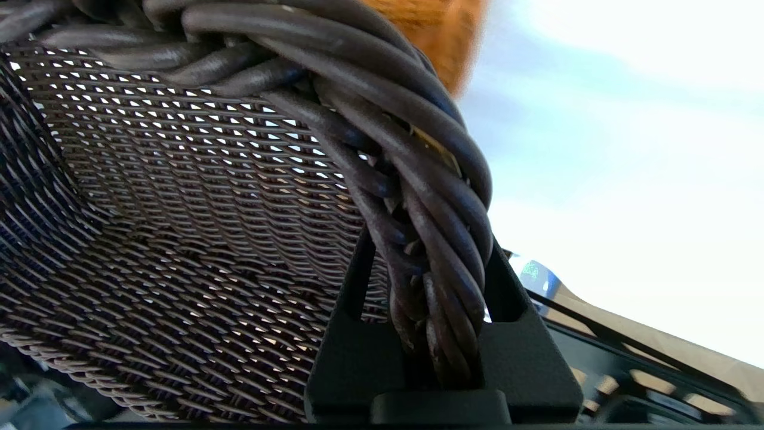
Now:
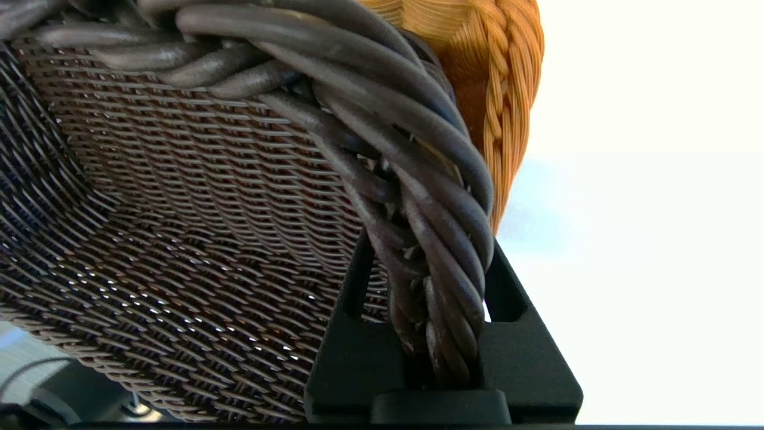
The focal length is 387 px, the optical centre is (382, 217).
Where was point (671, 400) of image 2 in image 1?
[661, 193]
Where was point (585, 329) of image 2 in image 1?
[588, 127]
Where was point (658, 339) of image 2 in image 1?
[654, 129]
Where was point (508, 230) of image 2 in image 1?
[521, 27]
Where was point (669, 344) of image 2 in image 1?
[664, 133]
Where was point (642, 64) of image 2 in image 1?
out of view
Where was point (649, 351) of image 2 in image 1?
[645, 143]
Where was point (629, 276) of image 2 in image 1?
[631, 63]
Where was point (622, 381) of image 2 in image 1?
[619, 178]
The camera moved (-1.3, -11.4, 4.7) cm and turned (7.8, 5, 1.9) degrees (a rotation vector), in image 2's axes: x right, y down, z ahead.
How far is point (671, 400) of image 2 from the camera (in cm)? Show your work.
Same point in image 1: (661, 193)
Lens distortion: small
Corrected for the turn = (661, 193) rotated by (-7.8, -5, -1.9) degrees = (612, 237)
Parallax in y = 237 - 400 = -163 px
Pixels from centre = 237 - 217 = 20 px
Depth = (focal length * move down - pixels from centre * move ahead) / parallax = (387 * (-11.4) - 20 * 4.7) / (-163) = (-4411.8 - 94) / (-163) = -4505.8 / (-163) = 27.6 cm
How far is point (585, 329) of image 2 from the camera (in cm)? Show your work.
Same point in image 1: (588, 127)
Lens distortion: small
Corrected for the turn = (588, 127) rotated by (-7.8, -5, -1.9) degrees = (540, 178)
Parallax in y = 178 - 329 = -151 px
Pixels from centre = 178 - 217 = -39 px
Depth = (focal length * move down - pixels from centre * move ahead) / parallax = (387 * (-11.4) - (-39) * 4.7) / (-151) = (-4411.8 - (-183.3)) / (-151) = -4228.5 / (-151) = 28.0 cm
